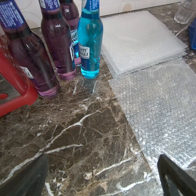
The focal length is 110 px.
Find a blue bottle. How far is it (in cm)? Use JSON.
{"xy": [90, 42], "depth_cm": 22.4}
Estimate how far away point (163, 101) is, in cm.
31.5
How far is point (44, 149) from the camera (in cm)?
23.3
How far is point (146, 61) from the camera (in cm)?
36.7
